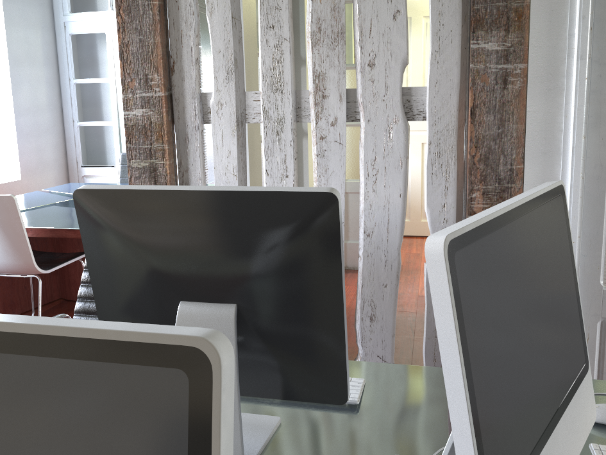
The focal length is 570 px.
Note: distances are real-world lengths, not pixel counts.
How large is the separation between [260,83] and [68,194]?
3.06 meters

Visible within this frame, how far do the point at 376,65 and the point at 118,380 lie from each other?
1.75 metres

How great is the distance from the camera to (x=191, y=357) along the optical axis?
14.2 inches

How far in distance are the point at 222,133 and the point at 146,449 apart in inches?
72.7

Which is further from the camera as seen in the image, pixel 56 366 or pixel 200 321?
pixel 200 321

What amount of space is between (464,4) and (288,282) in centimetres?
134

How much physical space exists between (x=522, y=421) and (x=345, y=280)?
3605 millimetres

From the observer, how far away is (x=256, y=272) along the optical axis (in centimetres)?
97

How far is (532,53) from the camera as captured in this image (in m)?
1.79

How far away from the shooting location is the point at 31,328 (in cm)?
39

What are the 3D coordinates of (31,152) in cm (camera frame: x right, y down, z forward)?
(-260, -72, 541)

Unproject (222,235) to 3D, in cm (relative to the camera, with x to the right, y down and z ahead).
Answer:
(-14, 1, 96)

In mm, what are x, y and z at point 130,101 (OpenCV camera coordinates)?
(-658, -479, 2146)

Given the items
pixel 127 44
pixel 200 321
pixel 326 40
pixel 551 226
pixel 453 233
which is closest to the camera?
pixel 453 233

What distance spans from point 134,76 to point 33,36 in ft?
13.0

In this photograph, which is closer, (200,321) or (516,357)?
(516,357)

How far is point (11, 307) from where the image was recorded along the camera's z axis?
3759mm

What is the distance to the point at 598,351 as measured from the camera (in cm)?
202

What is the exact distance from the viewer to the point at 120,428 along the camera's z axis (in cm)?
37

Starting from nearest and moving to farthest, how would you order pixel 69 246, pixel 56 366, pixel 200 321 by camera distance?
pixel 56 366, pixel 200 321, pixel 69 246

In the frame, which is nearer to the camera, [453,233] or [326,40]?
[453,233]

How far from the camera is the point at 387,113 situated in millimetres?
1981

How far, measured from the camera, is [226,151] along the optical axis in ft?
7.05
